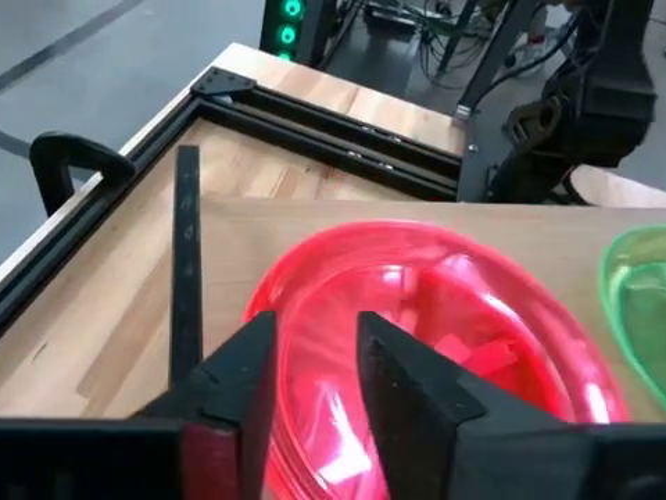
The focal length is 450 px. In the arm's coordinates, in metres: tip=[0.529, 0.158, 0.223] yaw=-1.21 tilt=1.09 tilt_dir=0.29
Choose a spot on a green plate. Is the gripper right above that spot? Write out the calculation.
Green plate: pixel (662, 259)
Going straight down, the gripper lands at: (288, 428)
Error right in the image ≈ 0.219 m
Error up in the image ≈ 0.109 m
Image right, in the arm's axes = (cos(yaw), sin(yaw)) = (cos(-1.21), sin(-1.21)) = (0.353, -0.936)
Image up, in the arm's axes = (-sin(yaw), cos(yaw)) = (0.936, 0.353)
Move = error right × image right + error up × image up = 0.219 × (0.353, -0.936) + 0.109 × (0.936, 0.353) = (0.179, -0.167) m
Goal = tip + move = (0.529, 0.158) + (0.179, -0.167) = (0.708, -0.009) m
Length of the move = √(0.179² + (-0.167)²) = 0.245 m
Lined up (within 0.02 m)? 0.245 ≥ 0.02, so no
